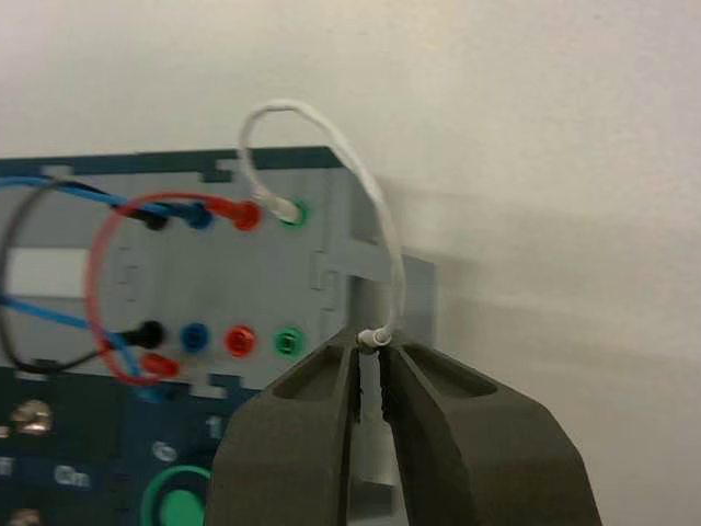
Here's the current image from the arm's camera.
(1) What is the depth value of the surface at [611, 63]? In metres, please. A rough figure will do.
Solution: It's 0.27 metres away.
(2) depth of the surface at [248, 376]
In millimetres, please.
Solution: About 209 millimetres from the camera.
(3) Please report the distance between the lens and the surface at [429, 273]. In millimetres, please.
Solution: The depth is 196 millimetres.
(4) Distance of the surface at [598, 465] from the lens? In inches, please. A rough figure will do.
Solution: Depth: 10 inches.
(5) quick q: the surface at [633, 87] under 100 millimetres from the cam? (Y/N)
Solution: N.
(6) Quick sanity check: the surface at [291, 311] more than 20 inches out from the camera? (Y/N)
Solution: N.
